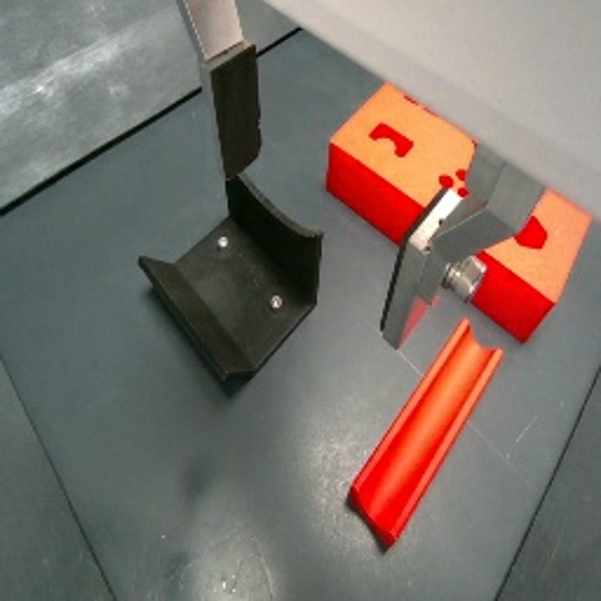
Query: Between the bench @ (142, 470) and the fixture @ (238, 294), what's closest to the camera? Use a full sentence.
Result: In this photo, of the bench @ (142, 470) and the fixture @ (238, 294), the one closer to the camera is the bench.
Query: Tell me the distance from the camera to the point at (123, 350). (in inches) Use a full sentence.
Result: Measured from the camera, the point at (123, 350) is 12.6 in away.
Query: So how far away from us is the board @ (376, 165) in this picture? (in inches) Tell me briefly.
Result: The depth at the board @ (376, 165) is 14.0 in.
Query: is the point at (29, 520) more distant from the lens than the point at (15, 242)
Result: No
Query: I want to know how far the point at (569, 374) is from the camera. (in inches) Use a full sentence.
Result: The range from the camera to the point at (569, 374) is 12.5 in.
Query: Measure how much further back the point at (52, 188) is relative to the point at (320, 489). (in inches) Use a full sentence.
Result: The extra depth of the point at (52, 188) over the point at (320, 489) is 5.2 in.
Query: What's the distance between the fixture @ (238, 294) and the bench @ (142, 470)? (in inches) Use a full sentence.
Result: The 3D distance between the fixture @ (238, 294) and the bench @ (142, 470) comes to 5.3 in.
